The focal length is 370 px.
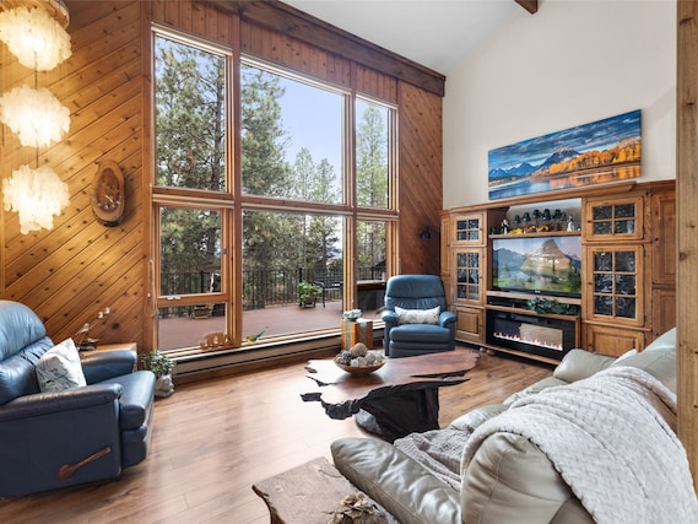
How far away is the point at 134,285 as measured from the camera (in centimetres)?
378

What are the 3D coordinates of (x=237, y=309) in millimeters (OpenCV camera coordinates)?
(-1326, 570, 4392)

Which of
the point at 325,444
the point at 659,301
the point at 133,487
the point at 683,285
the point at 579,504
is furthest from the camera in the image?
the point at 659,301

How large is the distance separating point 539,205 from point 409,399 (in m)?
3.59

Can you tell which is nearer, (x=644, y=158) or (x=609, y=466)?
(x=609, y=466)

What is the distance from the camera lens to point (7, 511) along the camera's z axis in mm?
2035

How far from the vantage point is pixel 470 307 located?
5332mm

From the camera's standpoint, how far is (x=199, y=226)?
4.27m

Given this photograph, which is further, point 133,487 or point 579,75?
point 579,75

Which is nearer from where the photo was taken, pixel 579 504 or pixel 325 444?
pixel 579 504

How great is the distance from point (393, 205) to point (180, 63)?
134 inches

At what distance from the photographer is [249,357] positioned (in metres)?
4.42

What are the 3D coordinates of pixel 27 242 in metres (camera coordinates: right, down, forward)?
(-2.88, -0.18, 3.34)

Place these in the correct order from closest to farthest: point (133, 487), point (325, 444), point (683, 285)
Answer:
point (683, 285), point (133, 487), point (325, 444)

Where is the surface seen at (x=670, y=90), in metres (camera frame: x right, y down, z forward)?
(3.42, -1.82, 3.85)

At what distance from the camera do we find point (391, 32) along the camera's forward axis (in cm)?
522

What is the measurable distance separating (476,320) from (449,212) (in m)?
1.69

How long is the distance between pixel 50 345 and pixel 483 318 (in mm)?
4740

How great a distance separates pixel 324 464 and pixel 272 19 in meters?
4.96

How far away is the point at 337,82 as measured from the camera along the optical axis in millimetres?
5187

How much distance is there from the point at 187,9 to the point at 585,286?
5.38 m

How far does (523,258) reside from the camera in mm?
4816

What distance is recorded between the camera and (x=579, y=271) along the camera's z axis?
429 centimetres
